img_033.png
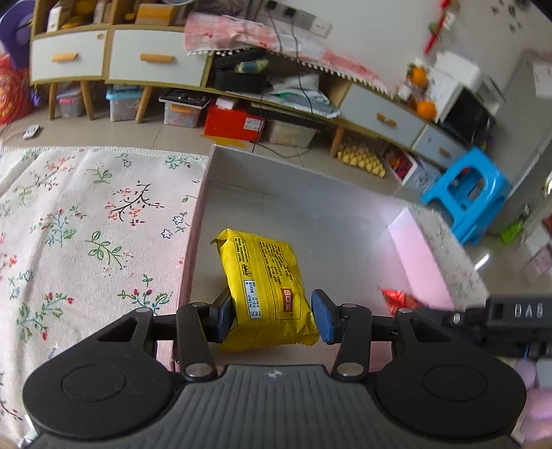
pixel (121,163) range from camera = 24 cm.
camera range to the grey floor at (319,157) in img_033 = 112 cm.
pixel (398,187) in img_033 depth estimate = 125 cm.
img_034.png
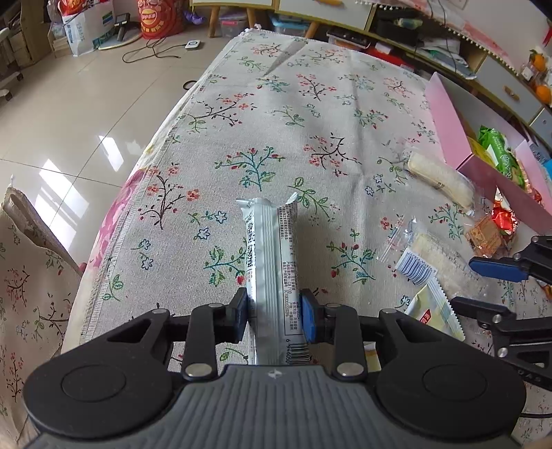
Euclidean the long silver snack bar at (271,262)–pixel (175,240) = 8 cm.
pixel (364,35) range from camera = 80 cm.
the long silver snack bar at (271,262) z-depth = 14 cm.
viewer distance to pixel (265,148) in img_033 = 102 cm.
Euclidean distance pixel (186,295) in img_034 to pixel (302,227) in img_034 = 10 cm.
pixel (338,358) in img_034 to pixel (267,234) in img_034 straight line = 9 cm.
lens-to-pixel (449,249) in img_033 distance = 38 cm.
